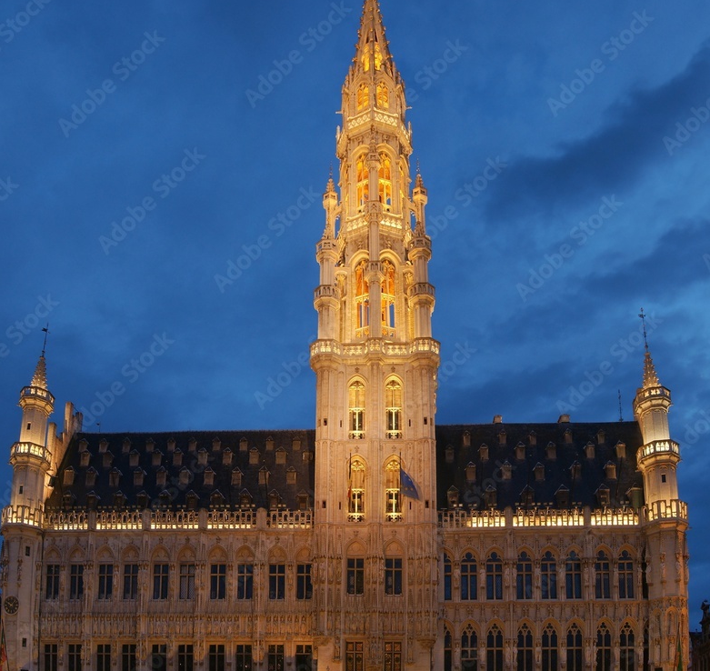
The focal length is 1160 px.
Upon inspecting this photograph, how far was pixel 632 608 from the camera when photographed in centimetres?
6974

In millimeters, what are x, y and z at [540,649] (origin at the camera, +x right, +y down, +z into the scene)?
(11206, 18981, 69541)

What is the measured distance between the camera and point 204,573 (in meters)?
72.3

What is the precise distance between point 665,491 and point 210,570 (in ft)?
94.4

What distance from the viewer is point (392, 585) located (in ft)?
230

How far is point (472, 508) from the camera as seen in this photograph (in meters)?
72.7

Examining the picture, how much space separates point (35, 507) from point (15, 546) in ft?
9.14

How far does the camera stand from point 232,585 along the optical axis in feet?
236

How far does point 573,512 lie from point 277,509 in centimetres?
1857

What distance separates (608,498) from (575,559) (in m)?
4.54

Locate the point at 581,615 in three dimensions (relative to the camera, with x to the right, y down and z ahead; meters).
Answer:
(13.74, 17.03, 69.91)

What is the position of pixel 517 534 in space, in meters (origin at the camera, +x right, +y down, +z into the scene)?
(10.08, 12.31, 71.45)

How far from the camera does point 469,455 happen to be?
76.5m

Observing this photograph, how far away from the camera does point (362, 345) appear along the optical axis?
7513 centimetres

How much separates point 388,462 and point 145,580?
17.0m

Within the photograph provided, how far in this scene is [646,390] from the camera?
74.9m

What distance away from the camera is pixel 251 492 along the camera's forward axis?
75875mm

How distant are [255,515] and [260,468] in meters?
4.62
